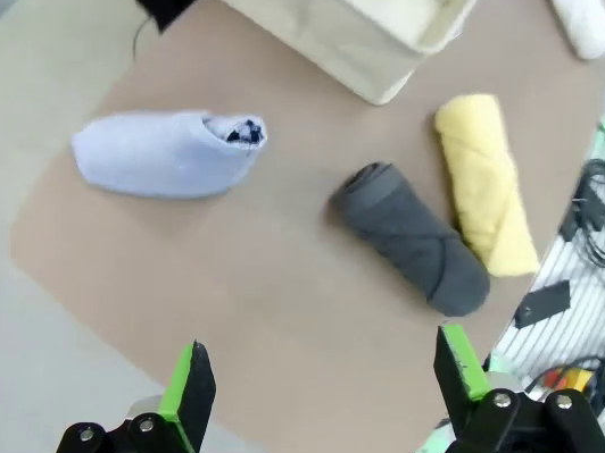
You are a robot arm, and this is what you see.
I'm wondering how far the grey towel seen at (412, 240) is from point (94, 142). Answer in millimeters.
Answer: approx. 339 mm
What's the distance to the grey towel seen at (412, 240) from the camera position, in millimeters?
Answer: approx. 416 mm
Is point (380, 136) or is point (118, 57) the farther one from the camera?
Answer: point (118, 57)
how far away is point (380, 136) from point (374, 82)
Answer in millimeters.
Answer: approx. 72 mm
Estimate the distance between the camera and point (94, 142). Answer in millimeters.
Answer: approx. 373 mm
Camera distance of point (323, 418), in millimeters?
Answer: approx. 472 mm
Depth to point (374, 82), please. Answer in millimeters.
Answer: approx. 450 mm
